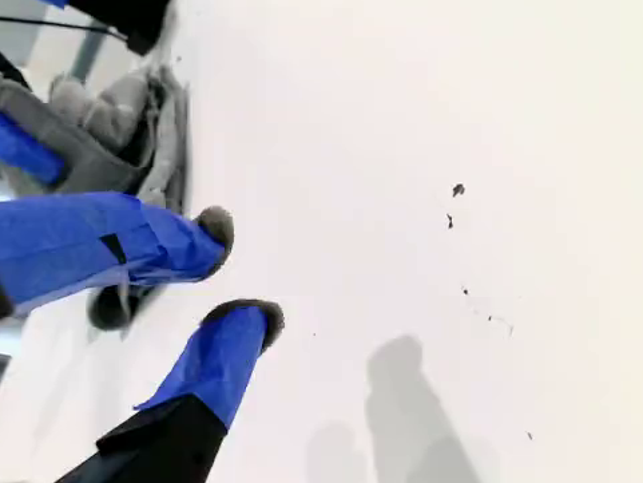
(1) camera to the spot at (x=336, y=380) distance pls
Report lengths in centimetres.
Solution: 17
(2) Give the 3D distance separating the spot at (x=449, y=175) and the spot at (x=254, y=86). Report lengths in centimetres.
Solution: 19
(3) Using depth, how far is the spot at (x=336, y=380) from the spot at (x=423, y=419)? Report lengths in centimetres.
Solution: 4
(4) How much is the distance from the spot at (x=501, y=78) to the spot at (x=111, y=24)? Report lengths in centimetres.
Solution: 63
